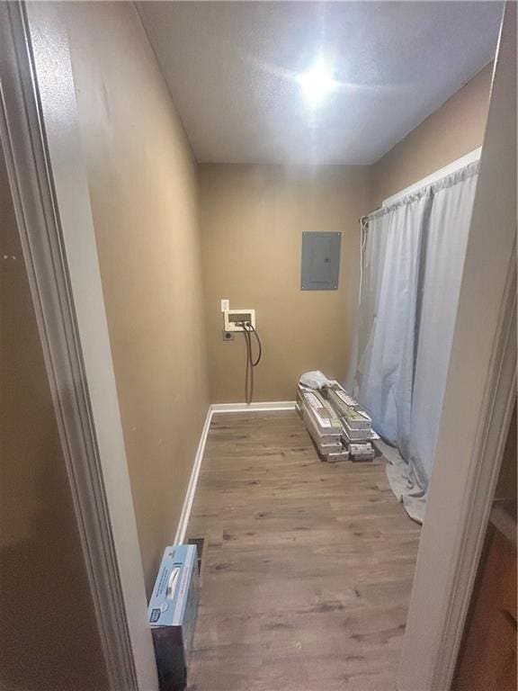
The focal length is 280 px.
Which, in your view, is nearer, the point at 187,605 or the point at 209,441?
the point at 187,605

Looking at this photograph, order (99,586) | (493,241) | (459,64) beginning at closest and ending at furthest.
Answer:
(493,241) < (99,586) < (459,64)

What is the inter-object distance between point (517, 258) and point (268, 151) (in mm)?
2328

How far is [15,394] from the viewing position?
0.56m

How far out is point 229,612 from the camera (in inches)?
47.2

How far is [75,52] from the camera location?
2.20ft

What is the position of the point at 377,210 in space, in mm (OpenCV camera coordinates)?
(1063, -1216, 2539)

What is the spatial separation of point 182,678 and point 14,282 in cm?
135

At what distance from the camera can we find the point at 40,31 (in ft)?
1.53

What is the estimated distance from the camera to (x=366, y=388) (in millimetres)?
2559

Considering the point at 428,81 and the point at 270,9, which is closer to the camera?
the point at 270,9

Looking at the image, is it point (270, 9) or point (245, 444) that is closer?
point (270, 9)

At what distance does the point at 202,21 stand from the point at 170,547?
214 centimetres

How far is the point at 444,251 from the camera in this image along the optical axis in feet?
5.34

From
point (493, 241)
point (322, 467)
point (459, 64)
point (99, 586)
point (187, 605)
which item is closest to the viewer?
point (493, 241)

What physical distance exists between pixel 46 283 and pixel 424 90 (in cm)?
214

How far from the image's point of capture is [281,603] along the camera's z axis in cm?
123

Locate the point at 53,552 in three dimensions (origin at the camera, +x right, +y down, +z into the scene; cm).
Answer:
(-48, 49, 66)

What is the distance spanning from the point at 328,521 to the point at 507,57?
193 cm

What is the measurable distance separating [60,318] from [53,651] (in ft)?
2.96

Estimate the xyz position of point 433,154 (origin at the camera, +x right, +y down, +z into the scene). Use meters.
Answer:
(1.13, -1.24, 1.83)

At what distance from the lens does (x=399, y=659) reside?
1.00m

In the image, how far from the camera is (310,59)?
1.32 meters
